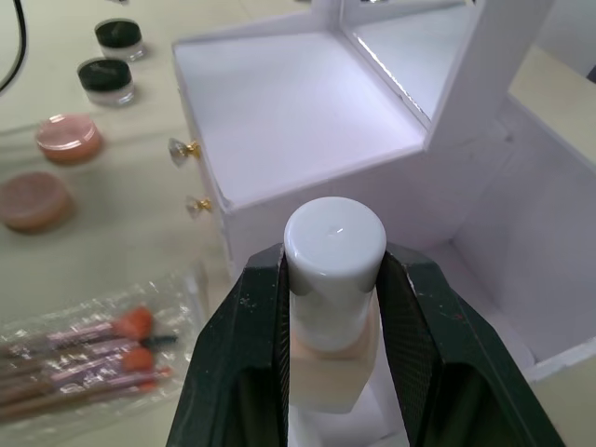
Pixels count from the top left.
the compacts at pixel (x=112, y=60) or the point at (x=473, y=33) farther away: the compacts at pixel (x=112, y=60)
the point at (x=375, y=265) or the point at (x=121, y=37) farther away: the point at (x=121, y=37)
the point at (x=206, y=74) or the point at (x=317, y=371) farther away: the point at (x=206, y=74)
the point at (x=303, y=118) or the point at (x=99, y=46) farther away: the point at (x=99, y=46)
